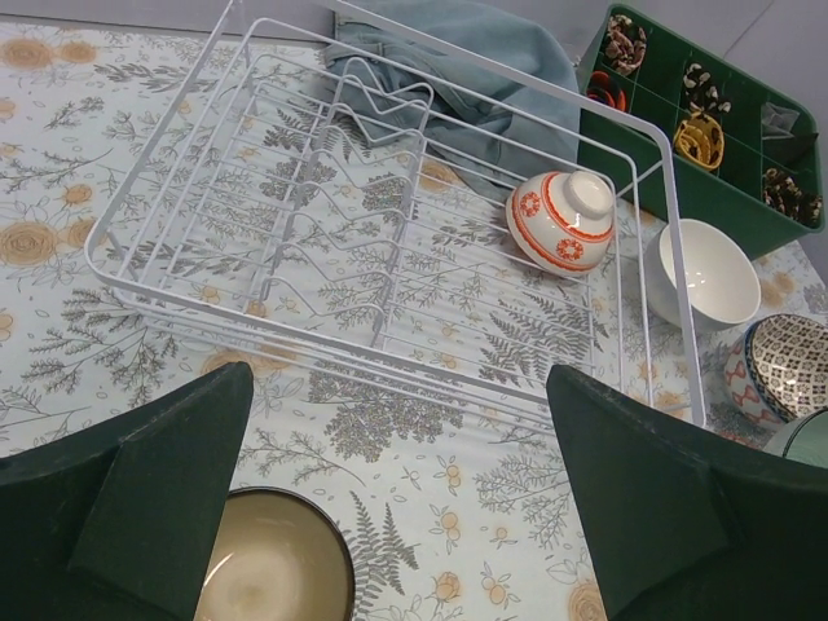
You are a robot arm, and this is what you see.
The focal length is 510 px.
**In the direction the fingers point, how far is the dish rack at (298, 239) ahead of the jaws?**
Approx. 10.0 inches

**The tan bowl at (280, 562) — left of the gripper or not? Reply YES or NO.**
YES

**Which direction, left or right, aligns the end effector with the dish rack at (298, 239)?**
Left

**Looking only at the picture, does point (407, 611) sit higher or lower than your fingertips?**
Lower

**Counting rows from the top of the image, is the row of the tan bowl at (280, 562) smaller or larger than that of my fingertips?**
Larger

